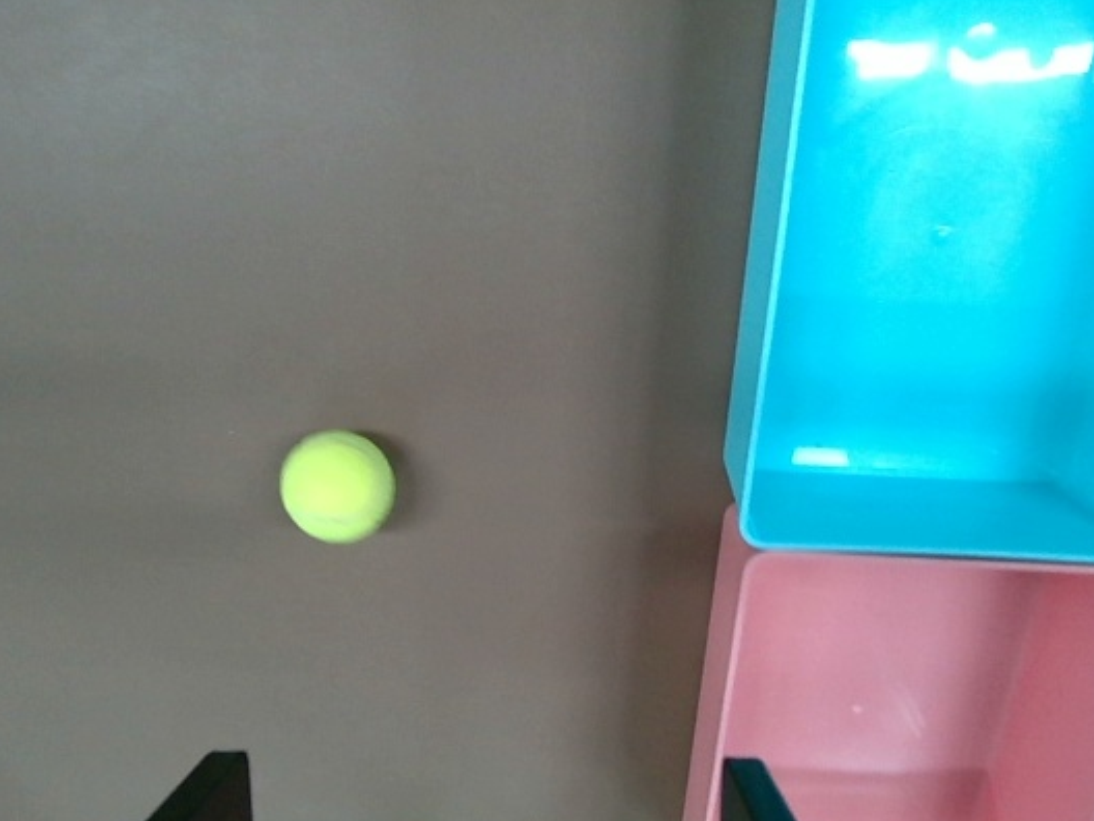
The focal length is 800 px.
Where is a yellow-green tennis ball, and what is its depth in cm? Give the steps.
Location: (336, 484)
Opposite edges: (280, 487), (394, 487)
Size in pixels = 394 − 280 = 114 px
Physical size ≈ 6.8 cm
Depth = focal length × physical size ÷ size in pixels = 800 × 6.8 ÷ 114 = 47.7 cm
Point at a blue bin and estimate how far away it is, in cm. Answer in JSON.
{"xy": [970, 365], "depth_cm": 49.2}
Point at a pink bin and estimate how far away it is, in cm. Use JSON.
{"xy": [943, 712], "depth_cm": 57.1}
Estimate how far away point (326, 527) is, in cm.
48.2
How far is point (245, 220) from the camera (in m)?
0.470
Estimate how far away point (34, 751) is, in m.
0.600
